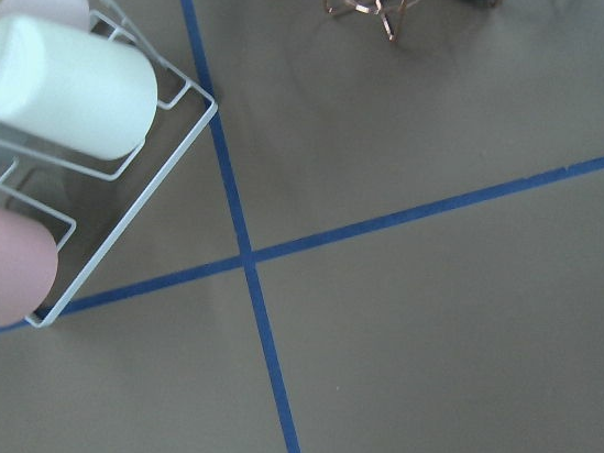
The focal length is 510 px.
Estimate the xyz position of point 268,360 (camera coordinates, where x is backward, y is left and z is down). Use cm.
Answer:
(-41.0, 2.6, 10.7)

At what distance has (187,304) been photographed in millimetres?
419

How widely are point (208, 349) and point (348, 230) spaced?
5.80 inches

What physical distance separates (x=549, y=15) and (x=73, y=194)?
42.4cm

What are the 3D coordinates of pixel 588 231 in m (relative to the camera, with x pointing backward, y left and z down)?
(-0.401, -0.228, 0.004)

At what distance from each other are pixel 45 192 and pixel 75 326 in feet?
0.37

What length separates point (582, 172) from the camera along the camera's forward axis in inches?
15.95

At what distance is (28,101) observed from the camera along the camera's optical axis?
0.28 meters

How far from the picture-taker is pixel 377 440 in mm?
398

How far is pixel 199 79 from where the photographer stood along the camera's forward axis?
43.4 cm

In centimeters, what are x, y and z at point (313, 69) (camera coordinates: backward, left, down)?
(-42.8, -0.9, -13.2)

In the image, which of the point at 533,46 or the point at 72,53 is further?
the point at 533,46

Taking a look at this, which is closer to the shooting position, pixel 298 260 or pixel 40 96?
pixel 40 96

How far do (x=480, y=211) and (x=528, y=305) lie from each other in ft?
0.27

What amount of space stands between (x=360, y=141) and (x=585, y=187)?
7.29 inches

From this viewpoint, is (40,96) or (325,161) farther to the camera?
(325,161)

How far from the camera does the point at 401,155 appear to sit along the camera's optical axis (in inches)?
16.41

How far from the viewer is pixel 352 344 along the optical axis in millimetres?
406

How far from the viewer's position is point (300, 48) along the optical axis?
0.43 metres

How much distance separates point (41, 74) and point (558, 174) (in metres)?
0.37

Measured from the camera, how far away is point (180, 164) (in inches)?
16.92
